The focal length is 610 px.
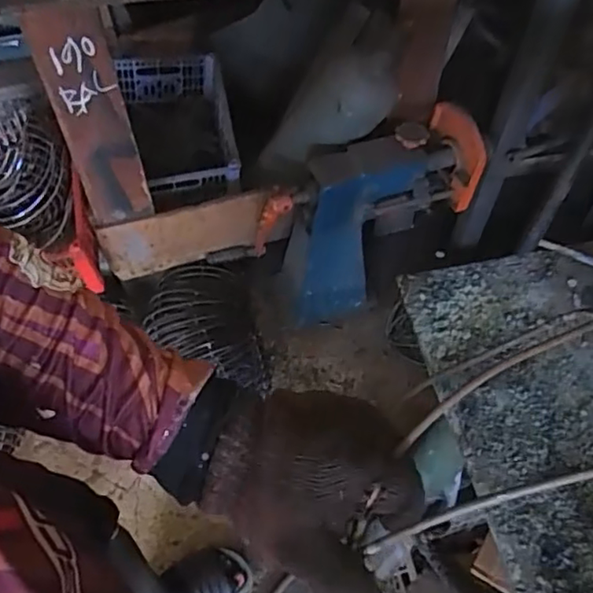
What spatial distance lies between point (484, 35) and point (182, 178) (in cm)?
79.4

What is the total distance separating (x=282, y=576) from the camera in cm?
117.7

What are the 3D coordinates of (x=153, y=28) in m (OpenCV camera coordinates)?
(-0.427, -0.801, 1.816)

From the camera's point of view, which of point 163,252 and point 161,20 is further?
point 161,20

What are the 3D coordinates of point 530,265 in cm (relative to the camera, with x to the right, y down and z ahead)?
(18.3, -2.4, 47.5)

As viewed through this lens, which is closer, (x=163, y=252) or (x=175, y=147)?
(x=163, y=252)

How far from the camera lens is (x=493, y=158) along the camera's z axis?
1320mm

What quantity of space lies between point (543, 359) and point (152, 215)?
1044 millimetres

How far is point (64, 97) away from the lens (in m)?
1.06

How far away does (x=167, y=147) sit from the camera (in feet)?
5.48

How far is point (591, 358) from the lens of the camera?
43.7 cm

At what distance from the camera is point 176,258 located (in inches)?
56.46

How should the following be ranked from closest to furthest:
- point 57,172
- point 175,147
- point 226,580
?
point 226,580 < point 57,172 < point 175,147

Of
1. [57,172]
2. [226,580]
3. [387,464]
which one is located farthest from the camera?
[57,172]

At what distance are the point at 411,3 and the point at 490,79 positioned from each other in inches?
16.88

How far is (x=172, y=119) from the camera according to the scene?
1.64m

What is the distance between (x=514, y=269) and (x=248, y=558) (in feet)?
3.04

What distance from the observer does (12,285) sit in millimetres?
326

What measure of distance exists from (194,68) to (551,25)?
2.959ft

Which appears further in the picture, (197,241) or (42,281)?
(197,241)

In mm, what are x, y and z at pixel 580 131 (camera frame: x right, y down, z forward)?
(582, -338, 1244)

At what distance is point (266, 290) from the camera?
1.45 metres
